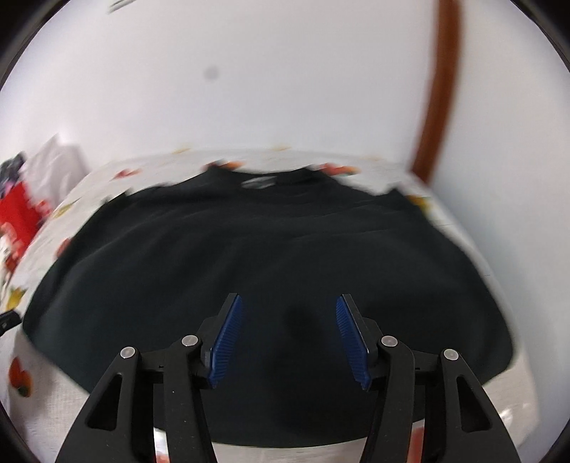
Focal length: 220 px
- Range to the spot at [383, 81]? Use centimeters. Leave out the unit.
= 38.0
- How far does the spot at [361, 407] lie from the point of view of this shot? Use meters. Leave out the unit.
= 0.120
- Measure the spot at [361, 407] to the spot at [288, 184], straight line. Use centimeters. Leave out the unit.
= 30.5
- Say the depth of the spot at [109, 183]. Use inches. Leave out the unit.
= 14.9
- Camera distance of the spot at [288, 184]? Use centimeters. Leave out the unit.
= 33.7
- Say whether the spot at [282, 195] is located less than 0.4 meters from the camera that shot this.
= Yes.
